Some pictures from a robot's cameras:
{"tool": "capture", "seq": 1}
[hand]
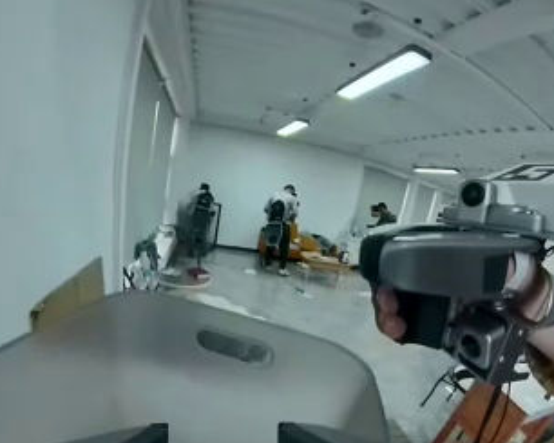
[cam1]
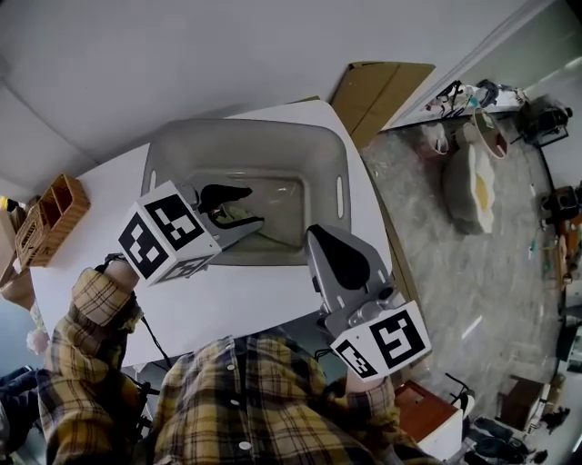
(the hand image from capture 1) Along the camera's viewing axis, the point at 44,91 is 0.58 meters out.
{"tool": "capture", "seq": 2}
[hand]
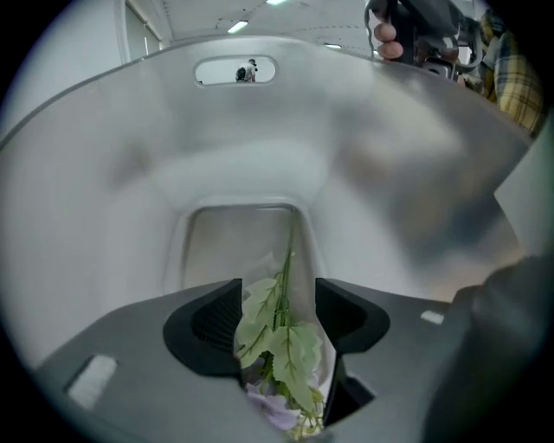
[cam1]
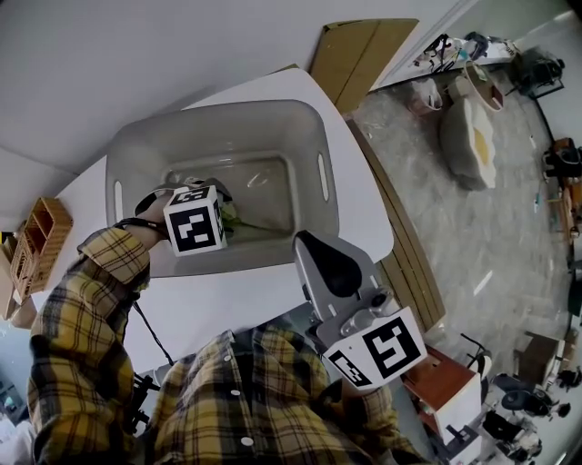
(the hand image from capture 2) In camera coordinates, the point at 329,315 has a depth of 0.07 meters.
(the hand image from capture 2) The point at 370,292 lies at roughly 0.05 meters from the camera.
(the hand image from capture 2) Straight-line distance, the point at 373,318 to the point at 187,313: 0.08 meters.
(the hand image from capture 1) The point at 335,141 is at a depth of 5.49 meters.
